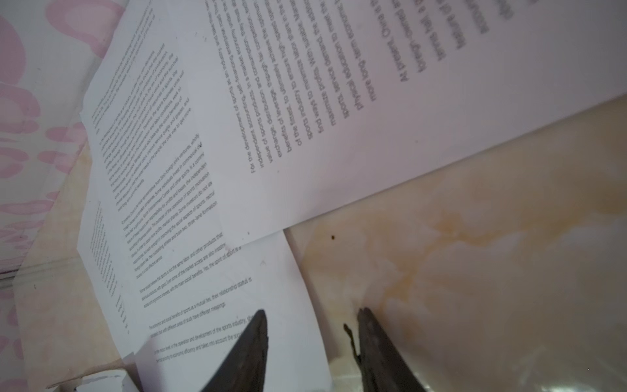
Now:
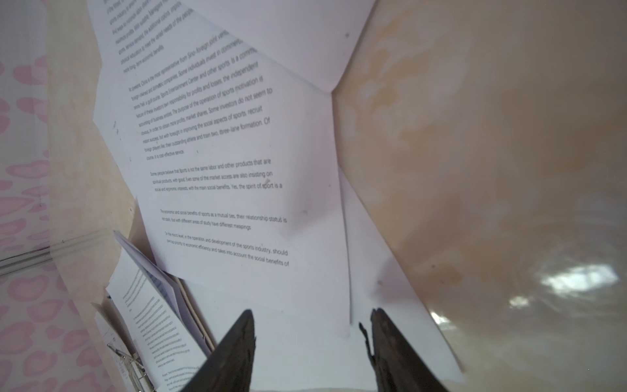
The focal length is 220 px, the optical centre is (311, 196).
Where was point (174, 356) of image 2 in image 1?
out of view
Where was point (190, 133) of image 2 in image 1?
hidden
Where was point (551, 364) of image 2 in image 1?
out of view
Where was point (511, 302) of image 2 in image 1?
out of view
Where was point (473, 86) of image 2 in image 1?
out of view
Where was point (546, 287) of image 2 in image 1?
out of view
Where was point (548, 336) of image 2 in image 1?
out of view
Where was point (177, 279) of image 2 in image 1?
out of view
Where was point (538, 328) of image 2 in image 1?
out of view
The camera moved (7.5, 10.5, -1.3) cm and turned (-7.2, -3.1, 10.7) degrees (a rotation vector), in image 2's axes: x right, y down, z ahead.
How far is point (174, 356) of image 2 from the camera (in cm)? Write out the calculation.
Match in image 1: out of view, so can't triangulate
Depth by eye ≈ 27.4 cm
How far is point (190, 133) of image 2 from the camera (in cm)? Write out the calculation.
Match in image 1: hidden, so can't triangulate
Depth by eye ≈ 15.0 cm
